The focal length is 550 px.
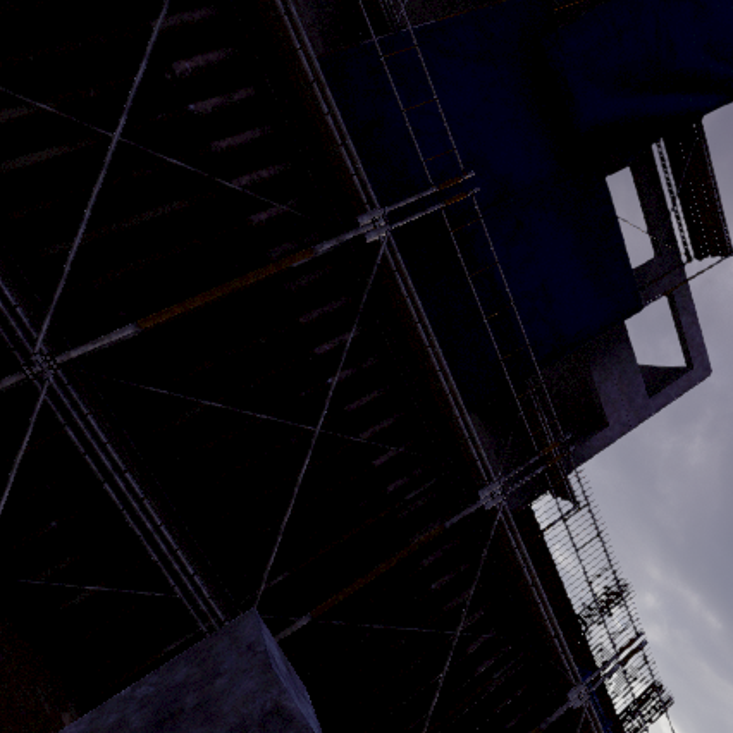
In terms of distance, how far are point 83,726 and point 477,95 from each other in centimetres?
1318

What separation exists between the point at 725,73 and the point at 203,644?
1833cm

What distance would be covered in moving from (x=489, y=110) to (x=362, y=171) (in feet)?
24.2

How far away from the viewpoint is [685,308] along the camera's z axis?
1714 cm

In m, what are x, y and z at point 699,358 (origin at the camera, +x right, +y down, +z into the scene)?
(11.35, -0.26, 17.45)

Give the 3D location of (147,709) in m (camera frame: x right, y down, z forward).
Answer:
(-0.98, 1.57, 2.53)

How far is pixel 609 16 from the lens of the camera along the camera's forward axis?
13208 millimetres

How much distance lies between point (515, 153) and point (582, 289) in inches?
145

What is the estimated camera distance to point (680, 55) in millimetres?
14000

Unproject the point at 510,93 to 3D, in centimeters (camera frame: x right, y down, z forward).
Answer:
(340, -622, 1288)

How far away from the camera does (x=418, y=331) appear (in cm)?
718

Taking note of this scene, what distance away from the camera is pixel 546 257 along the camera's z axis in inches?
525

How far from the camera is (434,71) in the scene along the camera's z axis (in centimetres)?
1226

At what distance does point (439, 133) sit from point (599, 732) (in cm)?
1226

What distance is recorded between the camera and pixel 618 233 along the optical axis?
13933mm

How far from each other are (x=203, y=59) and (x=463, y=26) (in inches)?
281

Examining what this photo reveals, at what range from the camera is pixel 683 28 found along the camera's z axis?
1399 cm

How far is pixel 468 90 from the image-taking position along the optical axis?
12.5m

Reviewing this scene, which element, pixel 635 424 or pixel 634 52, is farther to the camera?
pixel 635 424
